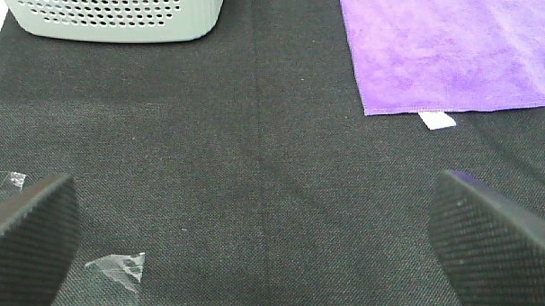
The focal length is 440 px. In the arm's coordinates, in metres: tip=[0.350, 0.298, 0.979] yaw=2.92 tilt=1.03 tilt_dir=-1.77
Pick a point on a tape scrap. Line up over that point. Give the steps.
Tape scrap: pixel (119, 267)
Spot straight below the gripper: below the picture
Offset right in the picture: about -0.110 m
Offset up in the picture: about 0.058 m
Picture right, in the arm's axes = (cos(yaw), sin(yaw)) = (cos(2.92), sin(2.92)) = (-0.976, 0.220)
Picture up, in the arm's axes = (-sin(yaw), cos(yaw)) = (-0.220, -0.976)
Move = offset right * picture right + offset up * picture up = -0.110 * (-0.976, 0.220) + 0.058 * (-0.220, -0.976) = (0.095, -0.081) m
New position = tip + move = (0.350, 0.298) + (0.095, -0.081) = (0.445, 0.217) m
Length of the move = sqrt(0.095^2 + (-0.081)^2) = 0.125 m
Lined up before the move (within 0.02 m)? 0.125 >= 0.02, so no
